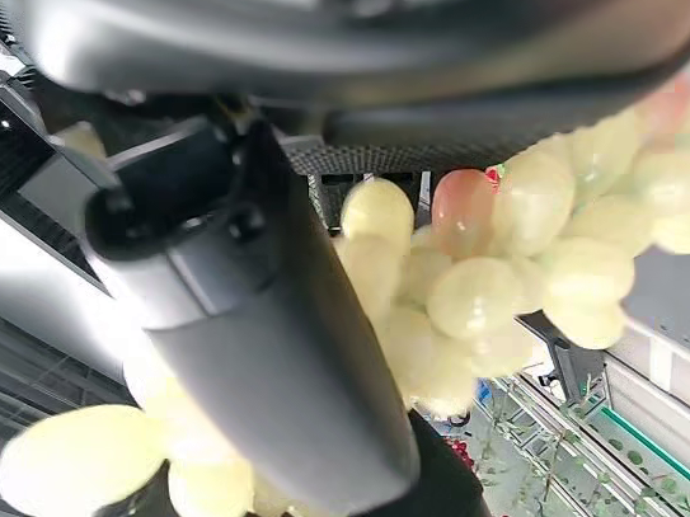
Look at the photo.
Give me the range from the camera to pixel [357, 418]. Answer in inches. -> 2.7 inches.
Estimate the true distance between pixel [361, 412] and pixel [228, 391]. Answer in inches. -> 1.0 inches.
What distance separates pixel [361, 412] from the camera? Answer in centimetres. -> 7.0 centimetres.
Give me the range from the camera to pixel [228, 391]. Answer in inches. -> 2.4 inches.
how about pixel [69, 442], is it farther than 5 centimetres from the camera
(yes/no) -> Yes.
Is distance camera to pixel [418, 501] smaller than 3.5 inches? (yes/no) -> No.
